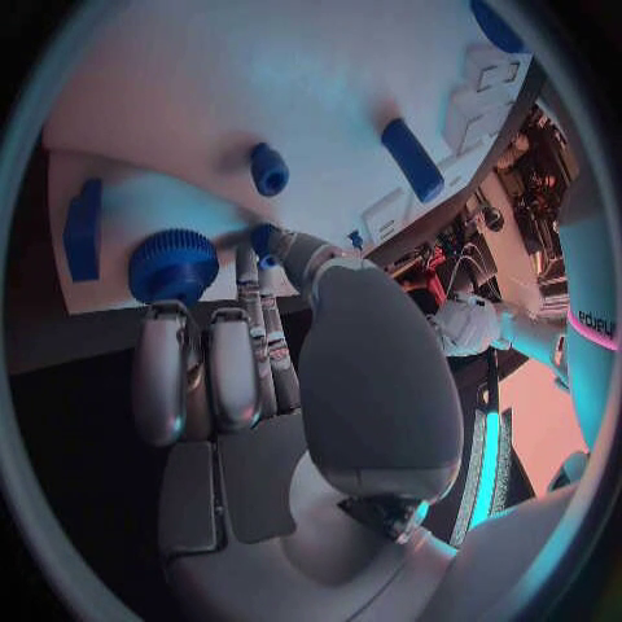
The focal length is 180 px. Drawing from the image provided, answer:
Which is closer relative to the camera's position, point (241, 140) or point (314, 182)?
point (241, 140)

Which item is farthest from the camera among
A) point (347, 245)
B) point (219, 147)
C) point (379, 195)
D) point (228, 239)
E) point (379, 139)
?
point (347, 245)

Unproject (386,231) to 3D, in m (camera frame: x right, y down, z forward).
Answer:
(0.117, -0.093, 0.228)

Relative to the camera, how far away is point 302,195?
0.10 m

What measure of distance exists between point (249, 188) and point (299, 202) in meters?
0.04

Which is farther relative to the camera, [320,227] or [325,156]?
[320,227]

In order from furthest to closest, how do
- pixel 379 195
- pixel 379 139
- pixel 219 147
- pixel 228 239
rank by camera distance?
pixel 379 195 > pixel 228 239 > pixel 379 139 > pixel 219 147

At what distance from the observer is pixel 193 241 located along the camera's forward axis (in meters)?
0.09

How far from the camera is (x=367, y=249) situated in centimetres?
29.5

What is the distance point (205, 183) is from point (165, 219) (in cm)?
3.0

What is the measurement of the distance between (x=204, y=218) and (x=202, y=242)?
1.5cm

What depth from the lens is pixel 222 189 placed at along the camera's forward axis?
0.223ft

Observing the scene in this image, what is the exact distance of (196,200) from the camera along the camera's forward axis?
69 millimetres

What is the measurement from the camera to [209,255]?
0.10 meters

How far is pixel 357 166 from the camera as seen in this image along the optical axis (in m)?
0.09

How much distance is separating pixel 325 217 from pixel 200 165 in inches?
4.32

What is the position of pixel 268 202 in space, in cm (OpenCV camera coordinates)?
(-2.1, -5.0, 9.3)

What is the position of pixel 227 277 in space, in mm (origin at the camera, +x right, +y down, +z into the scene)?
(-74, -25, 154)

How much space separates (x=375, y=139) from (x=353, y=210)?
0.08 m

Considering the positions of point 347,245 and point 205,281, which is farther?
point 347,245

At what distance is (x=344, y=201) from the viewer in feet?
0.43

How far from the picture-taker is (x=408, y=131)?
6.3cm

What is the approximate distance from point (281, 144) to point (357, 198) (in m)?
0.09
